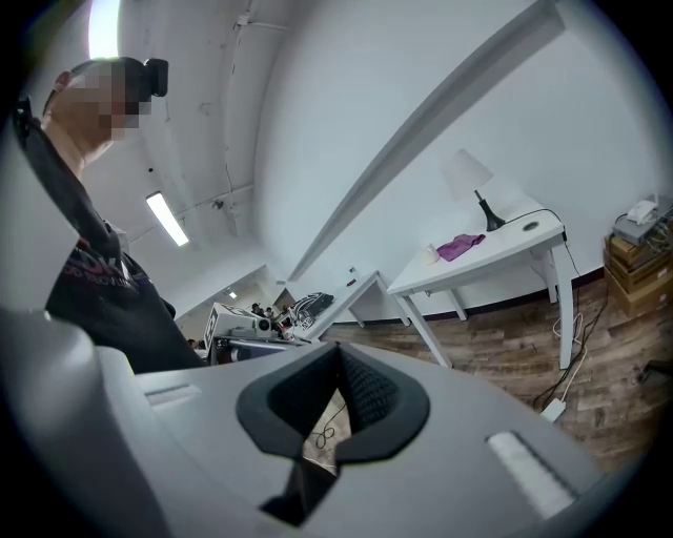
**Question:** Estimate the distance between the camera and point (x=374, y=166). Tell me briefly.
**Answer:** The z-distance from the camera to point (x=374, y=166) is 1.06 m.

**Question:** Estimate the distance between the camera and point (x=450, y=264). Tell me briefly.
**Answer:** The z-distance from the camera to point (x=450, y=264) is 0.59 m.

**Question:** Estimate the distance between the camera and point (x=228, y=242). Tell me briefly.
**Answer:** The z-distance from the camera to point (x=228, y=242) is 3.29 m.

**Question:** Estimate the distance between the camera and point (x=245, y=185). Tell me briefly.
**Answer:** The z-distance from the camera to point (x=245, y=185) is 2.31 m.

**Question:** Estimate the distance between the camera and point (x=408, y=156). Tell me briefly.
**Answer:** The z-distance from the camera to point (x=408, y=156) is 0.90 m.

**Question:** Estimate the distance between the camera and point (x=296, y=309). Tell me briefly.
**Answer:** The z-distance from the camera to point (x=296, y=309) is 1.51 m.

